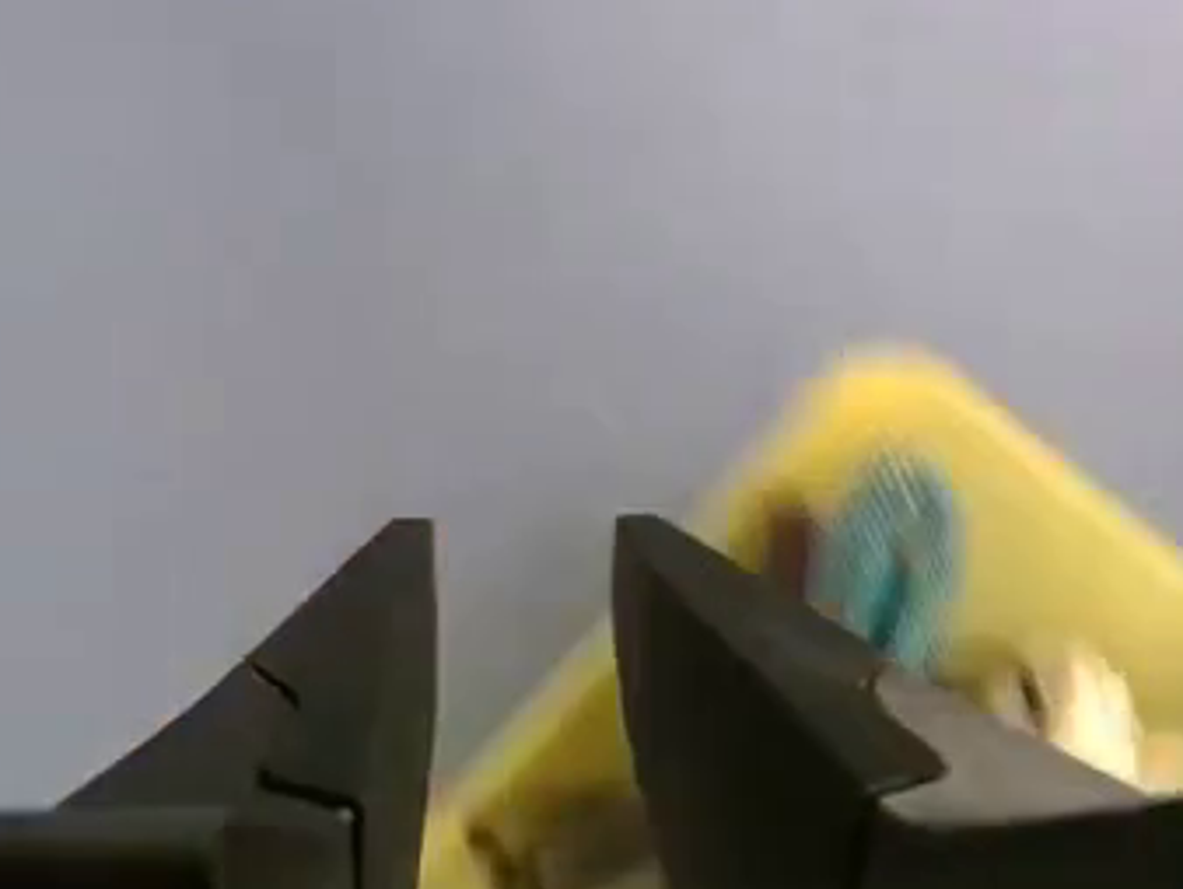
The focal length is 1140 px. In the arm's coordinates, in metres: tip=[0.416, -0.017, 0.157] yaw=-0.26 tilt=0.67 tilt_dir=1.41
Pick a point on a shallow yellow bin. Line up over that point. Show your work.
Shallow yellow bin: at (1072, 572)
Where the gripper would land: (543, 674)
Gap right in the picture ≈ 0.095 m
Gap up in the picture ≈ 0.015 m
Picture right, in the arm's axes = (cos(yaw), sin(yaw)) = (cos(-0.26), sin(-0.26)) = (0.966, -0.257)
Picture up, in the arm's axes = (-sin(yaw), cos(yaw)) = (0.257, 0.966)
Move = gap right × picture right + gap up × picture up = 0.095 × (0.966, -0.257) + 0.015 × (0.257, 0.966) = (0.096, -0.010) m
New position = tip + move = (0.416, -0.017) + (0.096, -0.010) = (0.512, -0.027) m
Distance to move = √(0.096² + (-0.010)²) = 0.097 m
Lined up before moving (within 0.02 m)? 0.097 ≥ 0.02, so no
